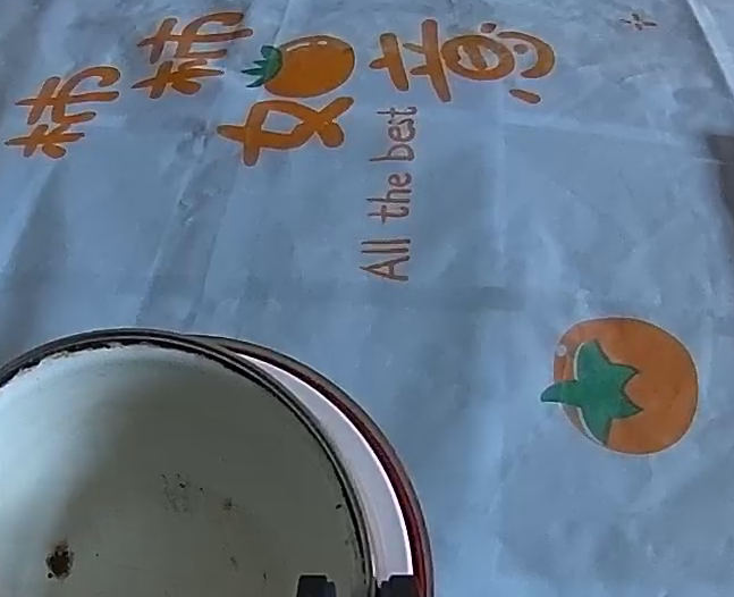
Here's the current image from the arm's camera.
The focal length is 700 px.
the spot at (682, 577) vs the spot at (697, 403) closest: spot at (682, 577)
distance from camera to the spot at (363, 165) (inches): 11.7
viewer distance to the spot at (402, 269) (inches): 10.3
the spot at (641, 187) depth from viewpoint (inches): 11.1
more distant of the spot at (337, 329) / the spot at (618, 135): spot at (618, 135)
